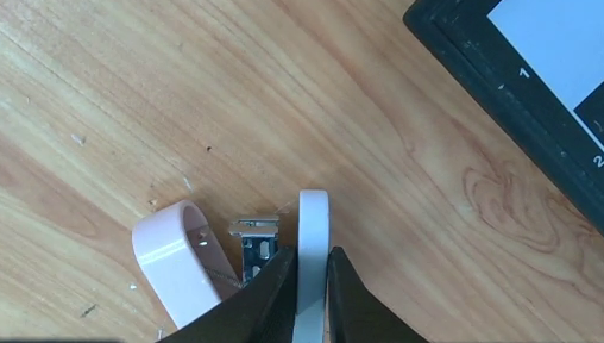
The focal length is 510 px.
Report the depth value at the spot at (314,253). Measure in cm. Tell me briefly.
Around 13.7 cm.
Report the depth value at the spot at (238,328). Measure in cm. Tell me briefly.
Around 8.5 cm.
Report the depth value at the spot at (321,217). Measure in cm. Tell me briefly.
Around 13.8 cm.
